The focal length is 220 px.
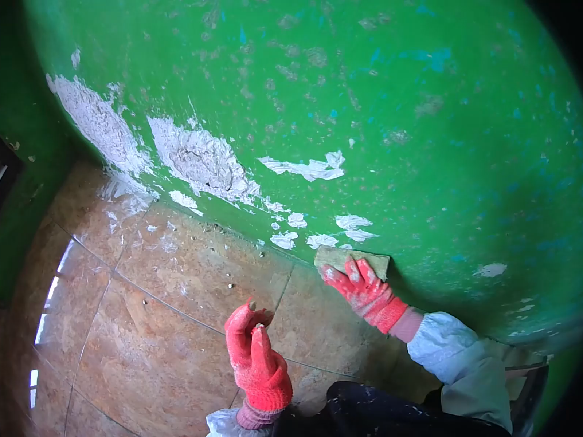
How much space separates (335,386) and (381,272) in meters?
0.226

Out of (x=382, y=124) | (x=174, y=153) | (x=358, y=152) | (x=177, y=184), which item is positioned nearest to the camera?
(x=382, y=124)

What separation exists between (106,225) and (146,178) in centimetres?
18.3

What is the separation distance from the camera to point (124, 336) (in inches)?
14.06

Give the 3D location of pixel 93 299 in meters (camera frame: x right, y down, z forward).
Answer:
(-0.486, 0.203, 0.363)

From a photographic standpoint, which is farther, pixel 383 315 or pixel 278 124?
pixel 383 315

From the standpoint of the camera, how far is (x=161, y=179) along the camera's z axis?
42.1 centimetres

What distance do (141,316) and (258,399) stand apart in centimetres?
36.0

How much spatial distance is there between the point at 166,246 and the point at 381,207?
0.466 m

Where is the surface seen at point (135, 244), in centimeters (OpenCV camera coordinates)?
(-38.1, 6.2, 45.1)

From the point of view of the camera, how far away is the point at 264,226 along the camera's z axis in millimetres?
454

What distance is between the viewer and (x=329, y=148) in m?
0.227

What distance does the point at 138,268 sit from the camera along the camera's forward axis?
43.3cm

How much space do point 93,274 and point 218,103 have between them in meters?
0.525

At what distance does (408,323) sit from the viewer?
0.316m

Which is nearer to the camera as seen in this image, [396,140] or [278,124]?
[396,140]

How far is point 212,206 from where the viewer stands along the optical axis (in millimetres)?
459

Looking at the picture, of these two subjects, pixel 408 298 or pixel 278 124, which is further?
pixel 408 298

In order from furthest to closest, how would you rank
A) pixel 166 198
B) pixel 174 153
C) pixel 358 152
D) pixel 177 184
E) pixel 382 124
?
pixel 166 198 → pixel 177 184 → pixel 174 153 → pixel 358 152 → pixel 382 124

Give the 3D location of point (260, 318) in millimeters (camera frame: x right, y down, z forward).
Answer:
(-36, 124, 257)

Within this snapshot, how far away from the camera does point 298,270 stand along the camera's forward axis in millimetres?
535

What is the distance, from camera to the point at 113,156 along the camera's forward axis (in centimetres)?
40.7

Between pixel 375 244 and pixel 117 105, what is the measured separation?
19.43 inches
